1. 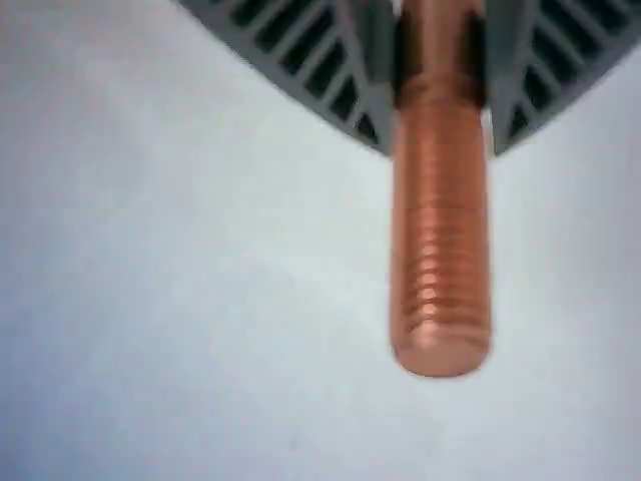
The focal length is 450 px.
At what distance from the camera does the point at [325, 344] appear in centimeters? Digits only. 21.5
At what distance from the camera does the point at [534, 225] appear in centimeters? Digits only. 18.1
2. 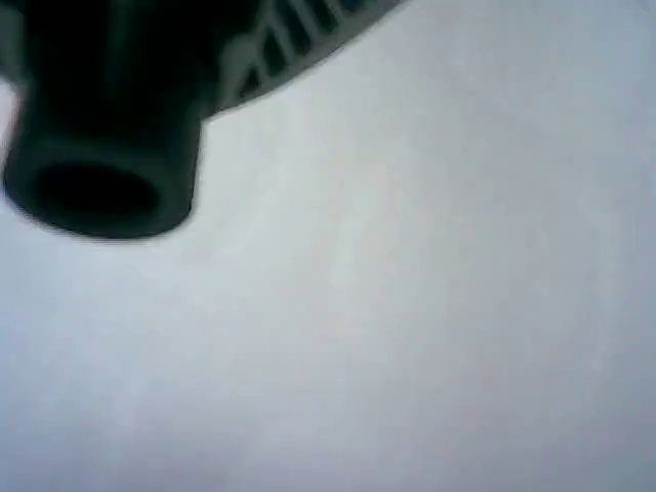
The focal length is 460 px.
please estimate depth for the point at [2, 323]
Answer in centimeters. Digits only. 22.1
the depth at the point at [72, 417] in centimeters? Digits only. 24.2
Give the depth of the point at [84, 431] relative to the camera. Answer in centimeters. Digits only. 24.6
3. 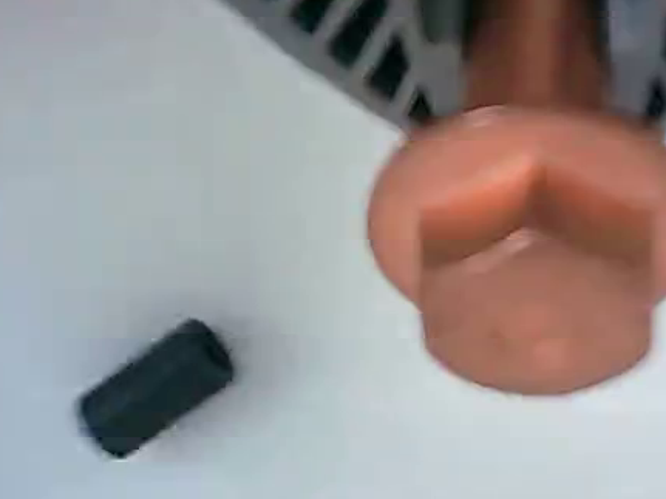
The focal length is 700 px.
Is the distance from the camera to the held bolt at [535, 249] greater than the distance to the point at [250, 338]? Nope
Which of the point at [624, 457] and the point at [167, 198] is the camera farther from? point at [167, 198]
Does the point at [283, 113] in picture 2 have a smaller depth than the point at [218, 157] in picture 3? Yep
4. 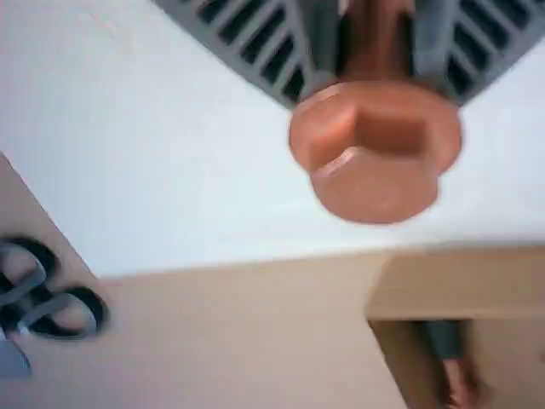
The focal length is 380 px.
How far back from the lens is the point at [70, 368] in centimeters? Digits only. 25.6
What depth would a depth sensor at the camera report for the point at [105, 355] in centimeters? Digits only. 25.9
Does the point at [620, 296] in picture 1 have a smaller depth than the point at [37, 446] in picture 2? Yep
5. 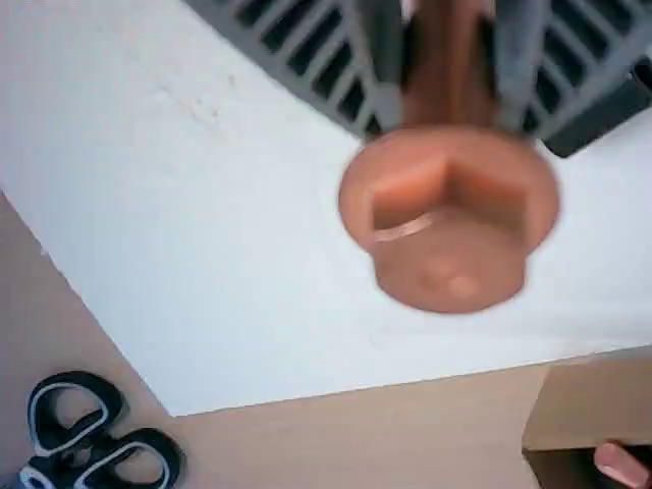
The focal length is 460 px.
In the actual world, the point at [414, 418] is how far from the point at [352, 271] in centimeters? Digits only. 12.1
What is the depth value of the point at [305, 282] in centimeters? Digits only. 34.3
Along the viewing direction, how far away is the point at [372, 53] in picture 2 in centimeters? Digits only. 16.9
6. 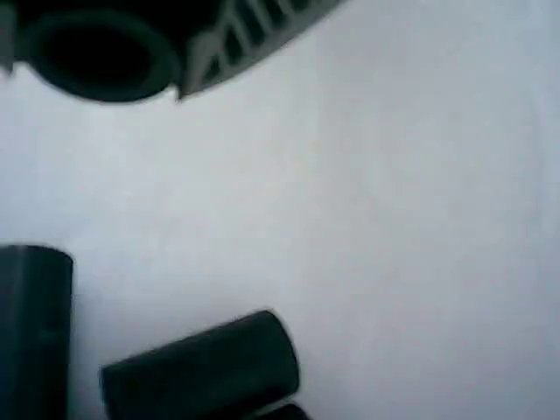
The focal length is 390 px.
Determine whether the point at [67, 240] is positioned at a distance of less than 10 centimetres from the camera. Nope
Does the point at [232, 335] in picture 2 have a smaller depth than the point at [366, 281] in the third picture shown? Yep
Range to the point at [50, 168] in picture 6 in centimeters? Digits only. 21.0
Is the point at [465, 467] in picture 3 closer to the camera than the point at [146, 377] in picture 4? Nope
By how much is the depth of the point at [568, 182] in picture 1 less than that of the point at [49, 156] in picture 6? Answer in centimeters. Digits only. 3.4
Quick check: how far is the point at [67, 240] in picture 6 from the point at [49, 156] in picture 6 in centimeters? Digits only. 4.7
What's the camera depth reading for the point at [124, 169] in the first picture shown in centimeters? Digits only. 19.9
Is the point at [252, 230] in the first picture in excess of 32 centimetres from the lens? Nope
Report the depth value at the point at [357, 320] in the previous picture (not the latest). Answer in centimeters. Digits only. 34.8
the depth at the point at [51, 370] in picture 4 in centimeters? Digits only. 25.4
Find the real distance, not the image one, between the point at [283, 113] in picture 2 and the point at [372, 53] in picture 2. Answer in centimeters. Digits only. 4.0
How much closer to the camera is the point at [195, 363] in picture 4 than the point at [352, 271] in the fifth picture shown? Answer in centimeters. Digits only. 8.1
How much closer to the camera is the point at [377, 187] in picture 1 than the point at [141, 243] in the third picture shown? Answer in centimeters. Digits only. 20.1
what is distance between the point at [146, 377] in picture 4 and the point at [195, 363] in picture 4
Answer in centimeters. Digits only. 3.5
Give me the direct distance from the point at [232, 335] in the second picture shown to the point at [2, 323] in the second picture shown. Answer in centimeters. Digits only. 11.1
